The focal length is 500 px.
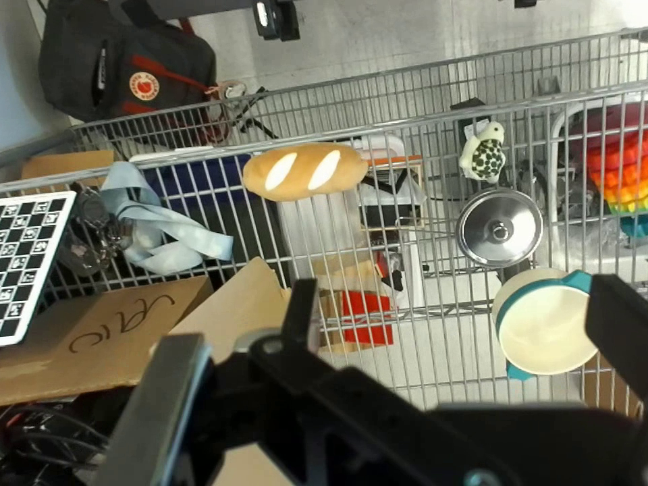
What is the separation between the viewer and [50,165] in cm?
112.8

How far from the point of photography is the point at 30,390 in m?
0.536

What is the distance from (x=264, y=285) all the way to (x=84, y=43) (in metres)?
0.849

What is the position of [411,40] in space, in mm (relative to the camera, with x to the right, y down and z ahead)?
(211, -487, 1177)

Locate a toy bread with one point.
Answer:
(304, 171)

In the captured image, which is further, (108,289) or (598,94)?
(108,289)

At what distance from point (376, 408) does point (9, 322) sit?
59.2 cm

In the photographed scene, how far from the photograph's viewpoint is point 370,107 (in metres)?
1.242

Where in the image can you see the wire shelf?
(420, 389)

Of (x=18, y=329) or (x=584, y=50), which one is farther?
(x=584, y=50)

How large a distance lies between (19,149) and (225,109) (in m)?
0.460

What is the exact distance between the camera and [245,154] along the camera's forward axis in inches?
24.40

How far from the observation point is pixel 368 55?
120.8 centimetres

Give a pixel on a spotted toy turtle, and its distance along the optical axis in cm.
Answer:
(482, 153), 54.0 cm

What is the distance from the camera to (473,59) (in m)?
1.144

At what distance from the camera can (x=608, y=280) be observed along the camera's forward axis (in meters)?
0.144

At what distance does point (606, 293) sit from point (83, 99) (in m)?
1.298

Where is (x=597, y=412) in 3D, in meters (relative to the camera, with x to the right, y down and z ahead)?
(0.053, 0.033, 0.091)

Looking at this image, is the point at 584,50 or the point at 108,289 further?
the point at 584,50

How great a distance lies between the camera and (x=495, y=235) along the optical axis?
57.6 cm
